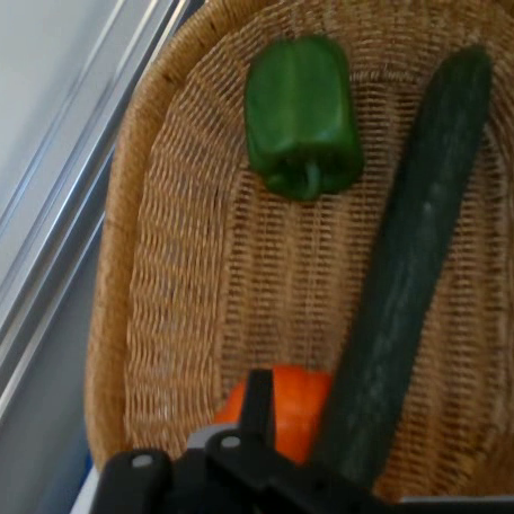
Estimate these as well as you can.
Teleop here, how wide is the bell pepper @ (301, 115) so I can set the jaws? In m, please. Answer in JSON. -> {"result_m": 0.061}
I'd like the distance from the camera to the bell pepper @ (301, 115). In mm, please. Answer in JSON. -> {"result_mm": 373}
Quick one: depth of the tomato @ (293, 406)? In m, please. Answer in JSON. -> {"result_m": 0.341}
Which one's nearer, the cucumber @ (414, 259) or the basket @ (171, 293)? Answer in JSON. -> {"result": "cucumber"}
